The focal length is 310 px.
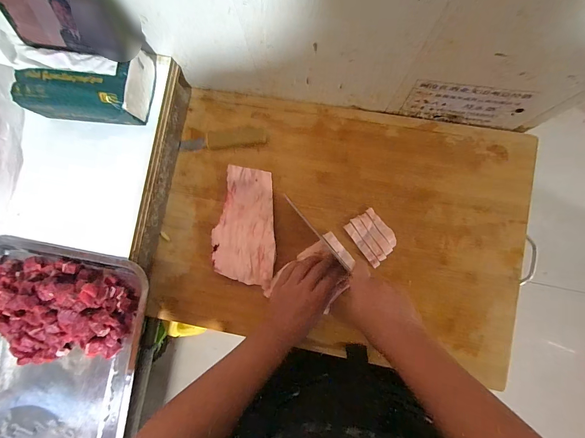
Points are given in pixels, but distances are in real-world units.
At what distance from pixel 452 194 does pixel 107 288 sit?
517 mm

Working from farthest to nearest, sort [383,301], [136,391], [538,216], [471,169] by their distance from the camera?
[538,216], [136,391], [471,169], [383,301]

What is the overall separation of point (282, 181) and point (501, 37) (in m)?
0.317

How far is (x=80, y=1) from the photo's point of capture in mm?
336

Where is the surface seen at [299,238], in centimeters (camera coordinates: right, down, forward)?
(1.1, 3.0, 48.8)

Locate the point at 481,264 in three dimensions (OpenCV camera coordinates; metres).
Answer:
(0.284, 0.068, 0.463)

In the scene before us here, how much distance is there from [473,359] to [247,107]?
0.519 m

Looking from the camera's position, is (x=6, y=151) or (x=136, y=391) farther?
(x=136, y=391)

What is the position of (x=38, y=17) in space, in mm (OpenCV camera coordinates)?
(-291, -231, 352)

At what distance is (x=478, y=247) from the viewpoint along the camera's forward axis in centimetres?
46.5

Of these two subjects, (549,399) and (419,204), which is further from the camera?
(549,399)

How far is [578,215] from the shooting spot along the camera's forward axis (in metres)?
1.183

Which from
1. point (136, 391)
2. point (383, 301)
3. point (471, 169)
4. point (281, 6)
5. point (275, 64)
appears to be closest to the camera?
point (281, 6)

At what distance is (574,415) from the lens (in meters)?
1.040

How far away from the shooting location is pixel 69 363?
18.03 inches

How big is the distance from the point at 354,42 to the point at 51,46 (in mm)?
367

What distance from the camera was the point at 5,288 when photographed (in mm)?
428

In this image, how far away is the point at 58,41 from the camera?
14.74 inches

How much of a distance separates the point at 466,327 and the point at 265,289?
306 millimetres

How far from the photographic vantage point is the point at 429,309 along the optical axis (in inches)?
18.27

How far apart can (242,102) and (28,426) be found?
0.584 m

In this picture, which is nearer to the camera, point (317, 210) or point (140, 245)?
point (140, 245)

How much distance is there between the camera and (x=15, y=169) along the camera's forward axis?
0.437 metres
